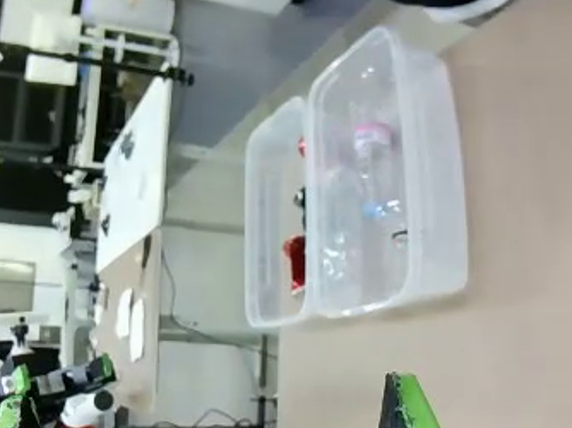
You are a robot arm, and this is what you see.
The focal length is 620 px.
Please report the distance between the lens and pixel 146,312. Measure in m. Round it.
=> 1.85 m from the camera.
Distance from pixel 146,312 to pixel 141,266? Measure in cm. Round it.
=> I'd say 15 cm.
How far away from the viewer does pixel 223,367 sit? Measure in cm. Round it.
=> Approximately 282 cm.
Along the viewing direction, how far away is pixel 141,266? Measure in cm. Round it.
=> 190 cm.
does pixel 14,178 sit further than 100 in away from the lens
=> Yes
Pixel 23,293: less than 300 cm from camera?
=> No
